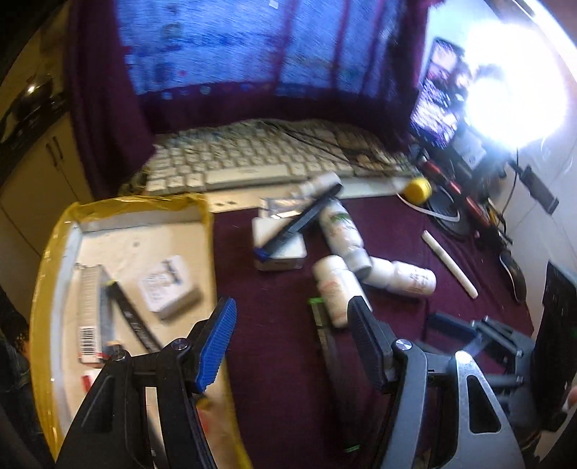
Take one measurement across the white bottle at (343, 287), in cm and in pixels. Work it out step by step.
Physical size: about 3.5 cm
Edges: (321, 298), (358, 281)
Size in pixels = sqrt((358 - 321)^2 + (298 - 281)^2) = 41 px
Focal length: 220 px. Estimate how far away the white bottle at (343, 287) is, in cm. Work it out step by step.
Distance = focal length * physical size / size in pixels = 220 * 3.5 / 41 = 18.8 cm
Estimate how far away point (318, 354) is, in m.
0.176
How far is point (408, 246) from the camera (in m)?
0.265
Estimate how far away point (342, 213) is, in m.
0.235
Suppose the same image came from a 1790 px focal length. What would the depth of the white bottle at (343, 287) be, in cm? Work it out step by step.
Distance = focal length * physical size / size in pixels = 1790 * 3.5 / 41 = 152.8 cm
